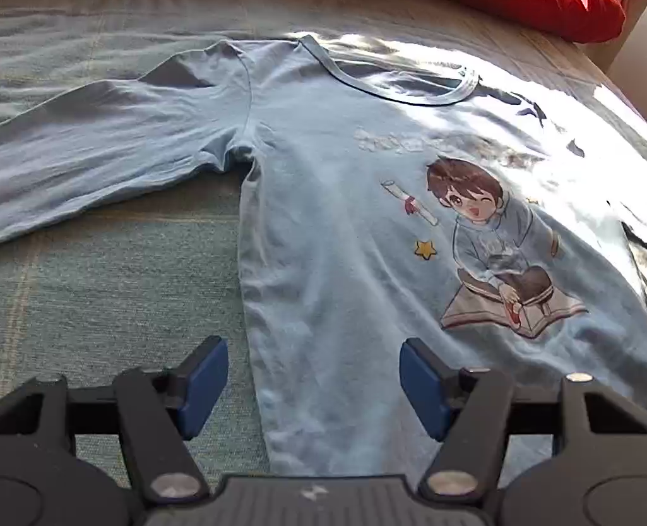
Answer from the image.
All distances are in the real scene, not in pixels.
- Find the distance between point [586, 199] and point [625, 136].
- About 318 mm apart.
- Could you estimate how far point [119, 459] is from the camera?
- Looks like 173 mm.
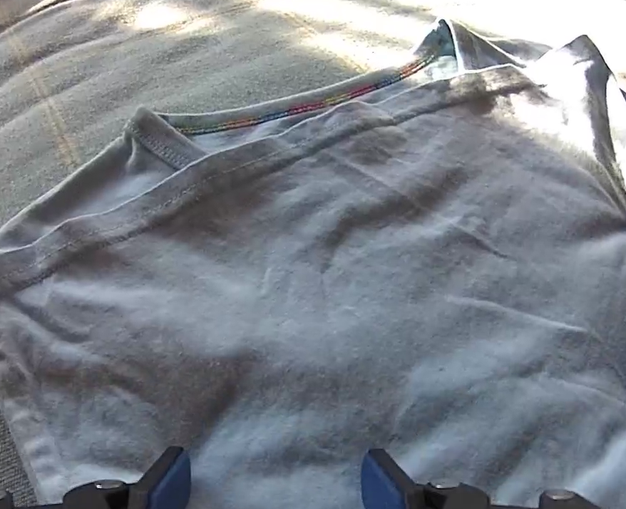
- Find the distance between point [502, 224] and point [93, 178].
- About 186 mm apart.
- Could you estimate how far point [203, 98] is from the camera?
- Looks like 273 mm.
